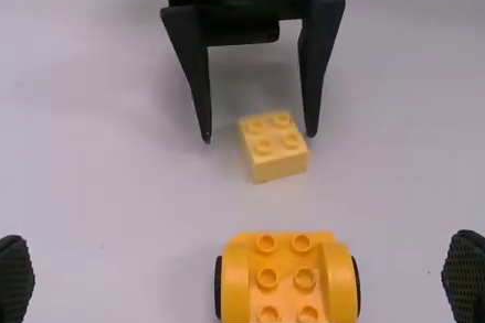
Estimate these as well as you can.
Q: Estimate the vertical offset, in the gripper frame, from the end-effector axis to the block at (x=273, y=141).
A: 5.7 centimetres down
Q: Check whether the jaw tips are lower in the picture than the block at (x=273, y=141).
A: yes
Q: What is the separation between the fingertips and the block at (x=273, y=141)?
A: 15.4 centimetres
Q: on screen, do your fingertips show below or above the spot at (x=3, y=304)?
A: above
